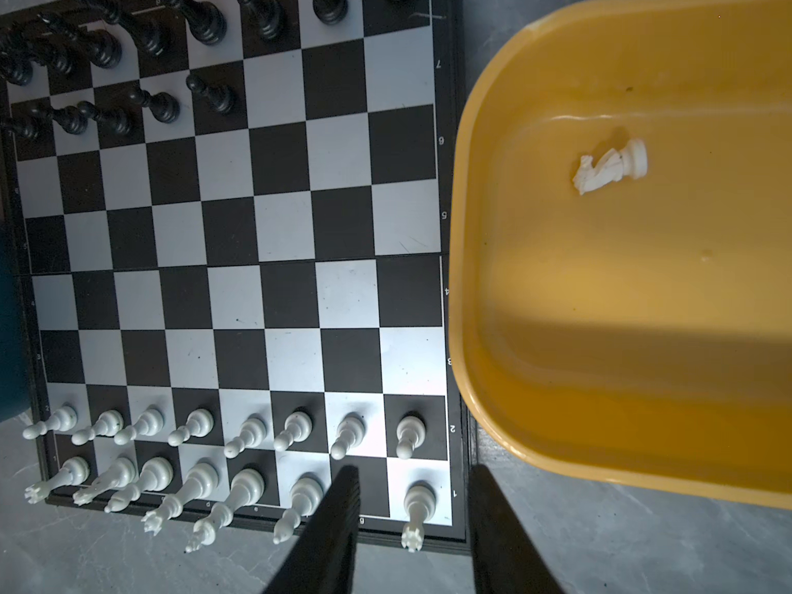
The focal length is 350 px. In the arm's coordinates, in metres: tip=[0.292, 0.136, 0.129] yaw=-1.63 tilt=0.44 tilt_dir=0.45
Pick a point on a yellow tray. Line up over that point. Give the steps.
Yellow tray: pixel (679, 334)
Where the gripper would land: (448, 369)
Offset right in the image ≈ 0.118 m
Offset up in the image ≈ 0.020 m
Image right, in the arm's axes = (cos(yaw), sin(yaw)) = (cos(-1.63), sin(-1.63)) = (-0.059, -0.998)
Image up, in the arm's axes = (-sin(yaw), cos(yaw)) = (0.998, -0.059)
Move = offset right * image right + offset up * image up = 0.118 * (-0.059, -0.998) + 0.020 * (0.998, -0.059) = (0.013, -0.119) m
New position = tip + move = (0.292, 0.136) + (0.013, -0.119) = (0.305, 0.017) m
Distance to move = sqrt(0.013^2 + (-0.119)^2) = 0.120 m
Already lined up (within 0.02 m)? 0.120 >= 0.02, so no
